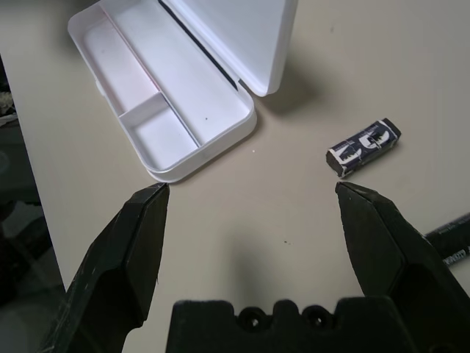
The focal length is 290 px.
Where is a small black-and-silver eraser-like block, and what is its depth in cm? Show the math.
Pixel: (363, 148)
Edge pixels: (330, 167), (395, 127)
Size in the image = √((395 - 330)² + (167 - 127)²) = 76 px
True size ≈ 4.6 cm
Depth = focal length × true size / size in the image = 290 × 4.6 / 76 = 17.6 cm
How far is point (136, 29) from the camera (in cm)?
26.3
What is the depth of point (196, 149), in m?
0.19
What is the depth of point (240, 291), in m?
0.16
